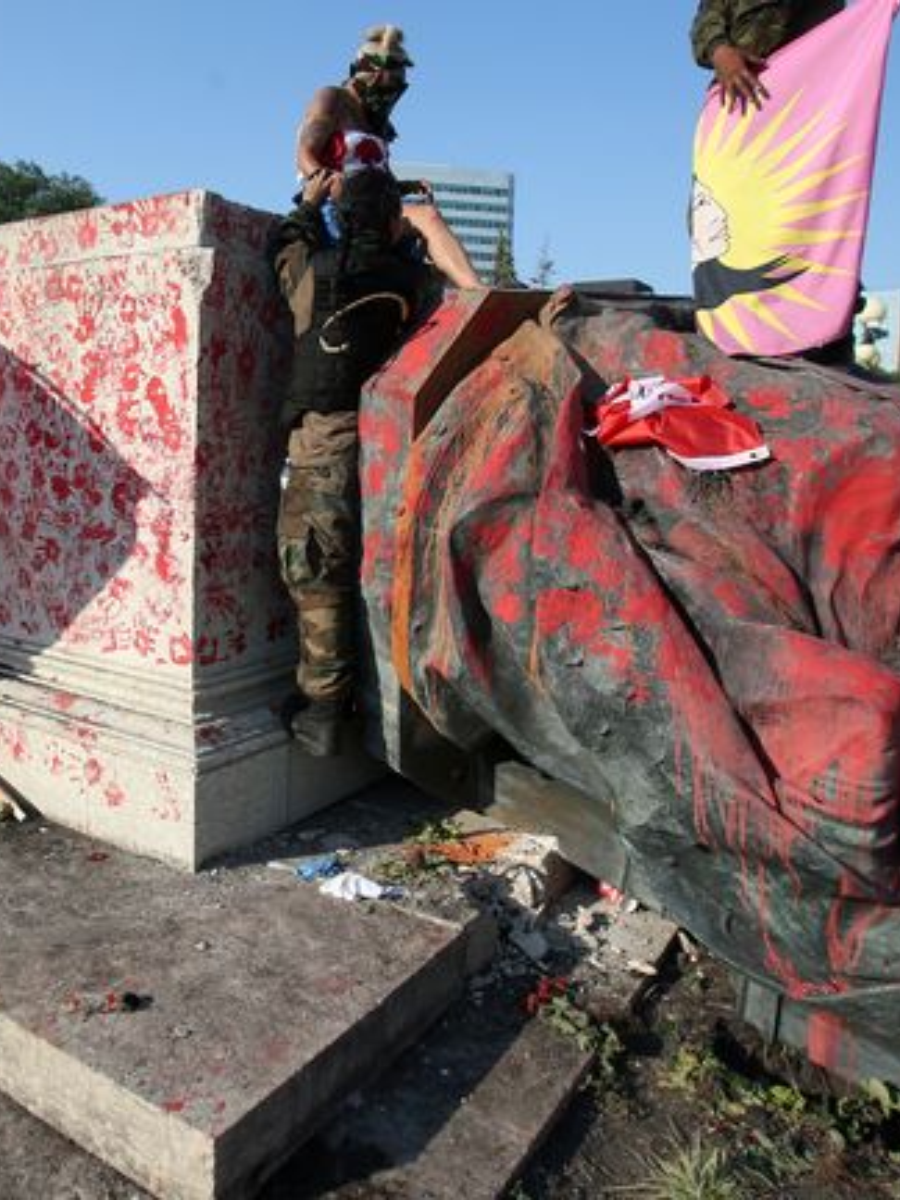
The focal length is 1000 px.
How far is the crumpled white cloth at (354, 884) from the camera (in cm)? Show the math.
Endpoints: (319, 881), (397, 894)
Actual size: about 24.2 cm
Apparent size = sqrt((397 - 319)^2 + (894 - 881)^2) = 79 px
Depth = focal length * actual size / apparent size = 1000 * 24.2 / 79 = 306.3 cm
